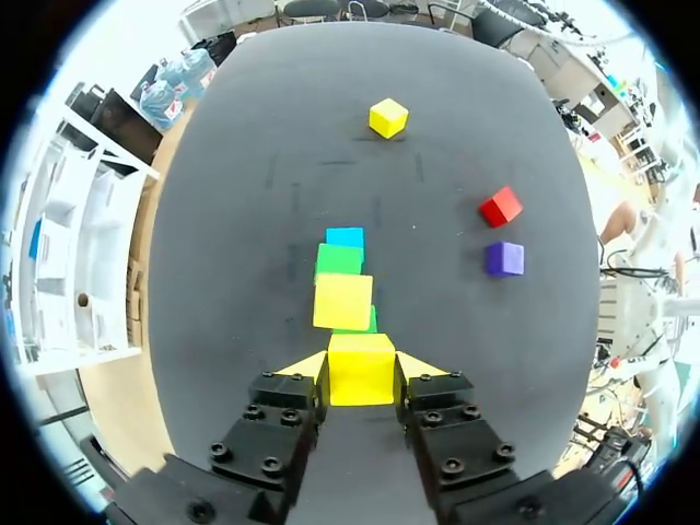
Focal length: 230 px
the small yellow cube located at (x=343, y=295) how wide
Tell me briefly. Answer: Approximately 3 cm.
Camera-to-red cube located at (x=501, y=208) range? Tell me briefly. Answer: Looks like 20 cm.
